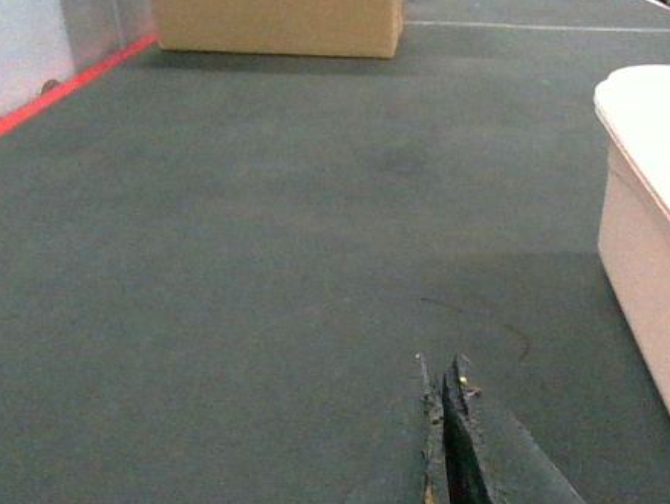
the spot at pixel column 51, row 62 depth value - 104.7 cm
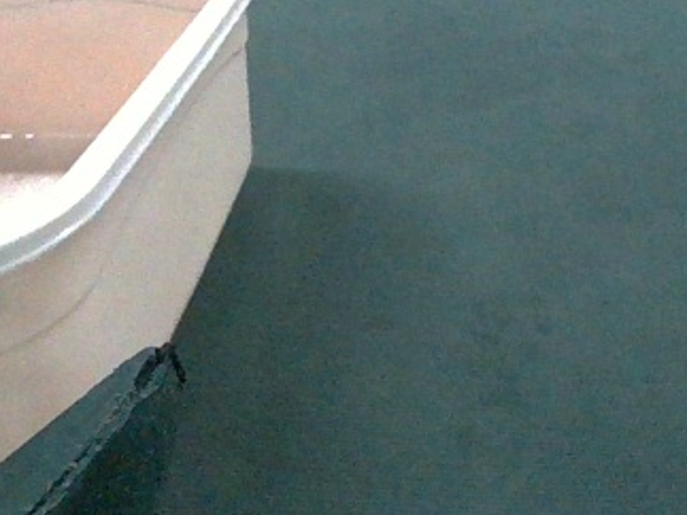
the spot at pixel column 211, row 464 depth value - 37.7 cm
